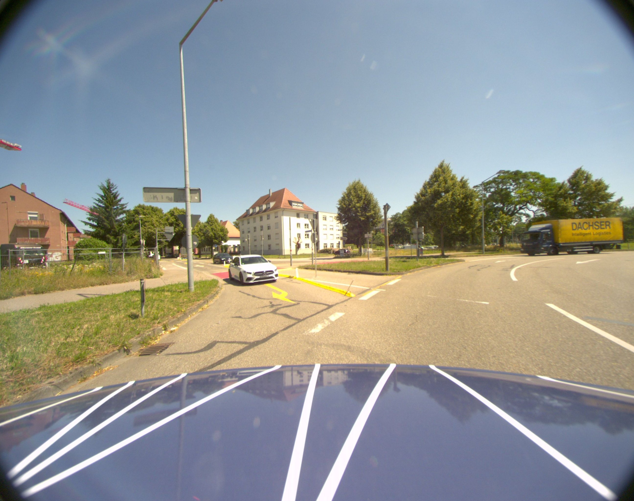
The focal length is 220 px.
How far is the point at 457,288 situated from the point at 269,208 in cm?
5807

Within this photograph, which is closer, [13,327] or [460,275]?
[13,327]

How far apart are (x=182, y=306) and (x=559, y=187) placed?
47231 millimetres

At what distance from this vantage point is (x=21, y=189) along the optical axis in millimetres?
34805

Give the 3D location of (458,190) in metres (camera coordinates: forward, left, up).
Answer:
(25.55, -16.04, 7.15)

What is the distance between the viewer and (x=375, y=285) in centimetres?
894

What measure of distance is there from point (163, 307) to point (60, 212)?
50555 millimetres

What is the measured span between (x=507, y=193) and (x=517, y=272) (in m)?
40.2

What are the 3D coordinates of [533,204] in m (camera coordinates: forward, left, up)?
(37.44, -36.13, 8.09)

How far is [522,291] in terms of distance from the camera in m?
6.56

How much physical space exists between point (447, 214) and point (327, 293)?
79.0 ft

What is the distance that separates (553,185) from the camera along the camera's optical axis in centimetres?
3176

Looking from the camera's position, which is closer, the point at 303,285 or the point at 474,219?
the point at 303,285

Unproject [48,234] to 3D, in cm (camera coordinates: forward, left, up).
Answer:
(3976, 4812, 335)

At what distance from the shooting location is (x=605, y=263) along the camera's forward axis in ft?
40.4

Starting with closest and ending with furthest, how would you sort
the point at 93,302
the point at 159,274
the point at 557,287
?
the point at 557,287 → the point at 93,302 → the point at 159,274

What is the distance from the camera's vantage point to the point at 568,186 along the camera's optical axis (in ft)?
101

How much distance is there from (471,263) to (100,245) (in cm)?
6029

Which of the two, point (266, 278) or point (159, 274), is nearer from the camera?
point (266, 278)

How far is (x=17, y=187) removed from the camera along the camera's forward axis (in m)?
34.6

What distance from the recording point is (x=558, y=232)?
2337 cm

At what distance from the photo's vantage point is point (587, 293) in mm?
5963

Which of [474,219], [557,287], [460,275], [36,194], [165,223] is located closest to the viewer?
[557,287]
